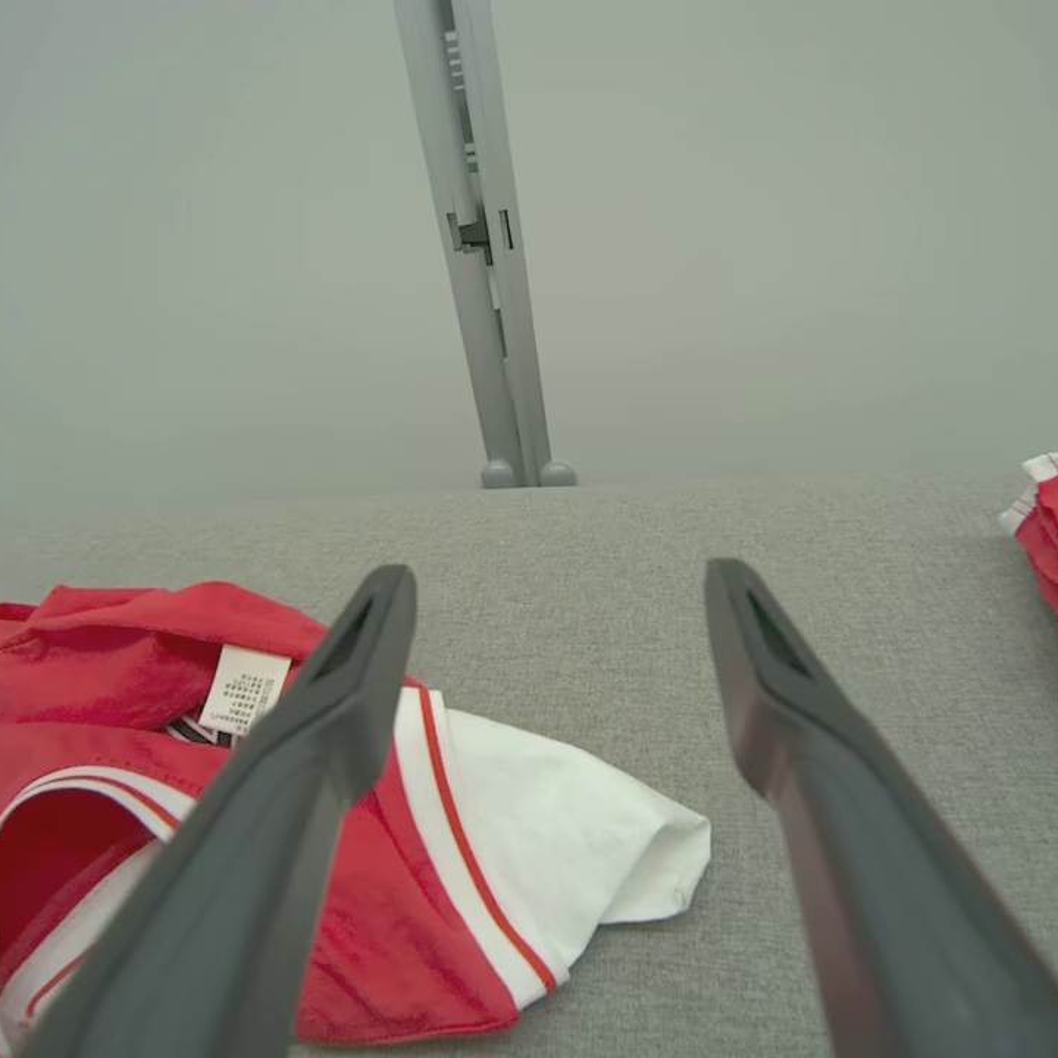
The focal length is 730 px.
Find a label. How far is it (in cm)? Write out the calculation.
Location: (249, 678)
Endpoints: (231, 733), (258, 651)
Size in the image = sqrt((258 - 231)^2 + (733 - 651)^2) = 86 px
Physical size ≈ 3.2 cm
Distance from the camera = focal length * physical size / size in the image = 730 * 3.2 / 86 = 27.2 cm
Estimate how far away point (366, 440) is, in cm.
83.1
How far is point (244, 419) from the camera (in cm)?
84.1
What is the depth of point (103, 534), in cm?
52.0
